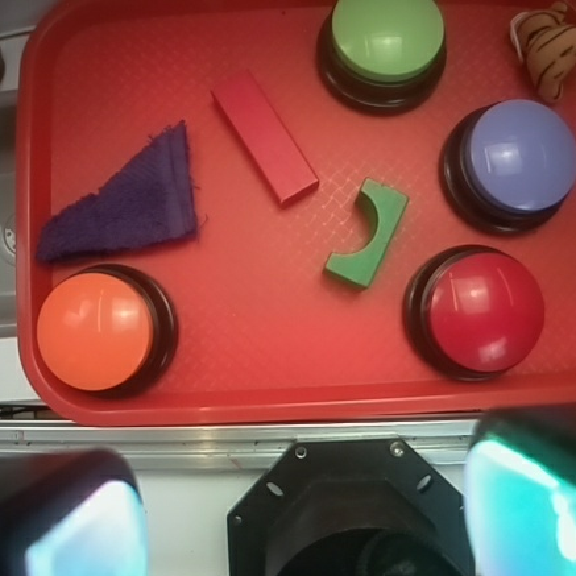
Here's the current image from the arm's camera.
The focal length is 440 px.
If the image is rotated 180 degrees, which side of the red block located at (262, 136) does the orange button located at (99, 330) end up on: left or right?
right

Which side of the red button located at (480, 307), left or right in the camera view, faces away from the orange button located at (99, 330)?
right

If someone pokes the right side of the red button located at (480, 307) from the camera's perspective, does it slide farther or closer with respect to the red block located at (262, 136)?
closer

